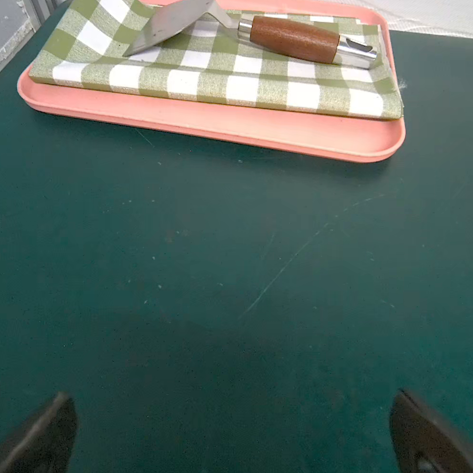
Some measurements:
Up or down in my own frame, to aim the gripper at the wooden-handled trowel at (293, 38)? Up.
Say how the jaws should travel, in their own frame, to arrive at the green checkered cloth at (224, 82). Left by 0.006 m / up by 0.074 m / forward by 0.199 m.
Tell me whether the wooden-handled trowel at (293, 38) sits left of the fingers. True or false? False.
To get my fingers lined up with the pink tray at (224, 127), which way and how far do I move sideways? Left by 0.006 m.
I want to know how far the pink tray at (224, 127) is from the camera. 0.235 m.
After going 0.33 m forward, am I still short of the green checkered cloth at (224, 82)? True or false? False.
